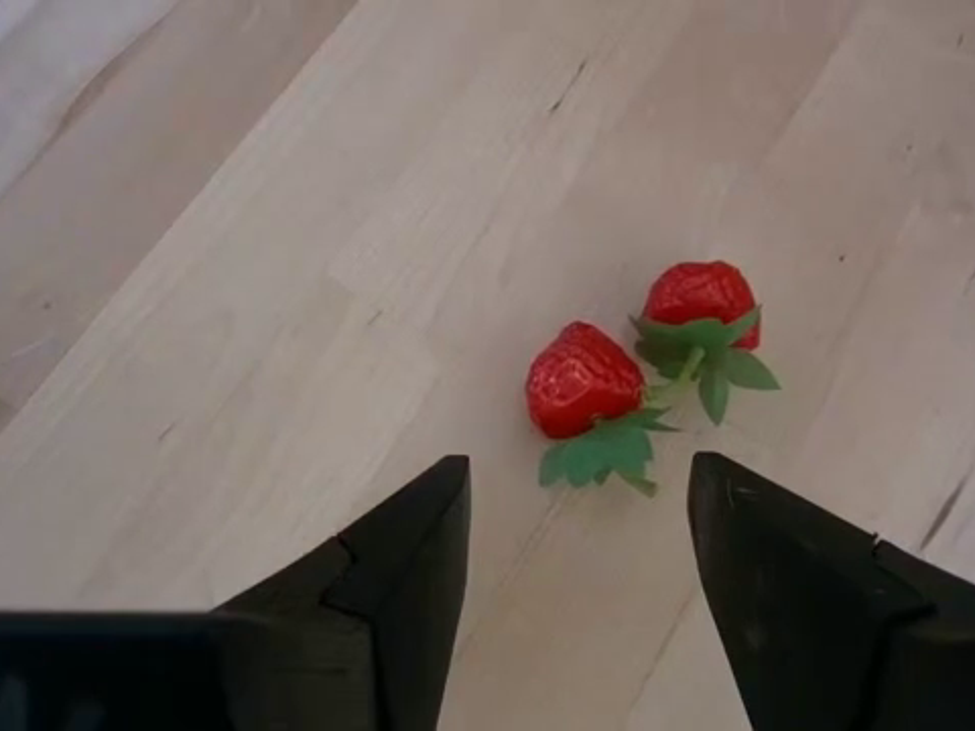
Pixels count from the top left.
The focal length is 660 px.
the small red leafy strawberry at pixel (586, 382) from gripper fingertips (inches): 2.3
